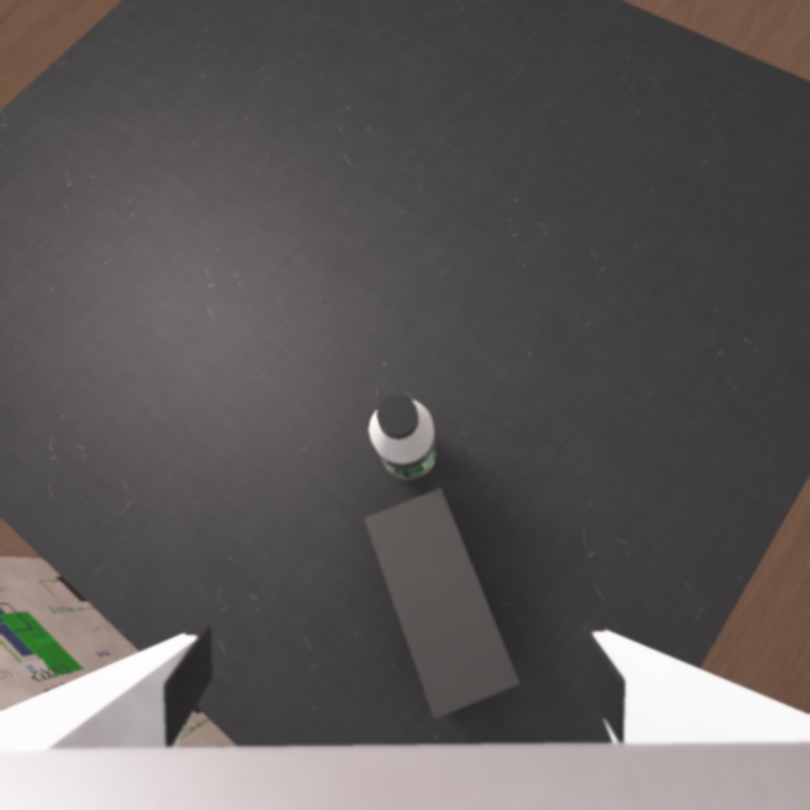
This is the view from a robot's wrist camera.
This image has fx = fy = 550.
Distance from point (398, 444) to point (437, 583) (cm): 11
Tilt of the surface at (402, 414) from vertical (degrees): 90
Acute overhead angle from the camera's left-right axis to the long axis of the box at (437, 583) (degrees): 69
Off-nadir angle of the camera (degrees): 18
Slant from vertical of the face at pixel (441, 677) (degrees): 90
